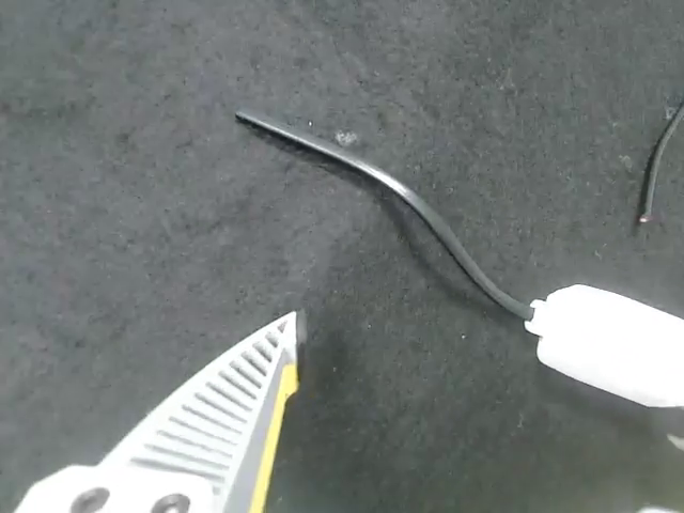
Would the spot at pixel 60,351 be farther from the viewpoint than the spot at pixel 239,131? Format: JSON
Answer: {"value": false}
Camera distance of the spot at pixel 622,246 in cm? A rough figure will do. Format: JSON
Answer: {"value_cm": 20}
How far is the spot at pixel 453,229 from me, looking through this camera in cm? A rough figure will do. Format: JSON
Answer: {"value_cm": 18}
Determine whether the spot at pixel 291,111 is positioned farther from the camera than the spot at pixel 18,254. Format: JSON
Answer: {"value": true}
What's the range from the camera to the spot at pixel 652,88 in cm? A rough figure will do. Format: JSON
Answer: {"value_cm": 22}
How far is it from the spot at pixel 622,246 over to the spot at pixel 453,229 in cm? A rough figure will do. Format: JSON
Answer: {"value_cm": 7}
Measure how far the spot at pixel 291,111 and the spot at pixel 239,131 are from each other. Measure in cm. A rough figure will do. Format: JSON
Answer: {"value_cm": 2}
